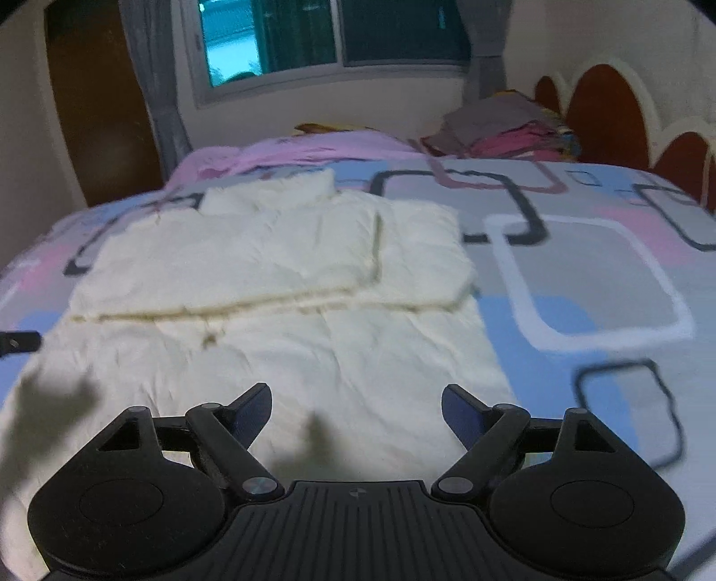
Question: Taking the cream padded jacket at (269, 250) as the closer one, how much farther is the surface at (319, 128)?
[a] 33.7 cm
[b] 18.2 cm
[c] 62.6 cm
[d] 116.2 cm
Answer: d

Question: Taking the surface at (257, 364) as the closer one, how much farther is the surface at (612, 297)?
[a] 5.6 cm
[b] 1.3 cm
[c] 0.6 cm
[d] 2.7 cm
Answer: a

Question: Taking the patterned bedsheet at (582, 277) as the closer one, how much farther is the surface at (465, 104)?
[a] 86.6 cm
[b] 128.1 cm
[c] 58.5 cm
Answer: b

Question: Taking the surface at (355, 461) as the closer one, how much farther is the surface at (502, 166)?
[a] 23.1 cm
[b] 40.0 cm
Answer: b

